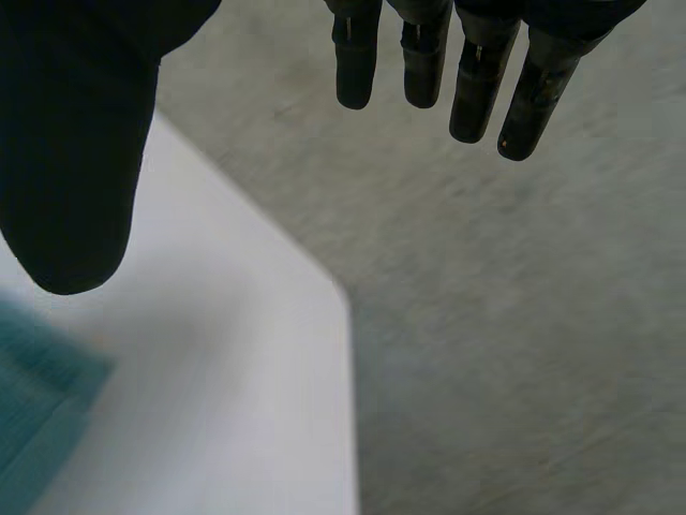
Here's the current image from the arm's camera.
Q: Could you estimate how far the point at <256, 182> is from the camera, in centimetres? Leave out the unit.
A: 55.7
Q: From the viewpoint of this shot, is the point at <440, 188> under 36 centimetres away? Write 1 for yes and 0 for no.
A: 0
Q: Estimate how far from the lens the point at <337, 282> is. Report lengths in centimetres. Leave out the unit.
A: 61.1
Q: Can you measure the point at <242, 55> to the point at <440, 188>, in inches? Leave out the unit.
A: 11.5
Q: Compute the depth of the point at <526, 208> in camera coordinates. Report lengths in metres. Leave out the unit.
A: 0.556
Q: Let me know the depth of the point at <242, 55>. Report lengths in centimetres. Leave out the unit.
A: 49.5
